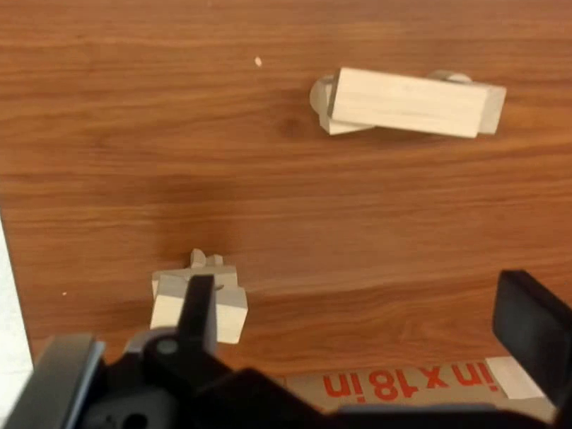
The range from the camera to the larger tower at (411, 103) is 0.295 metres.
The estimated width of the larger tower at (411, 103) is 0.030 metres.
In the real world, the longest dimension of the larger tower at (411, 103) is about 0.123 metres.
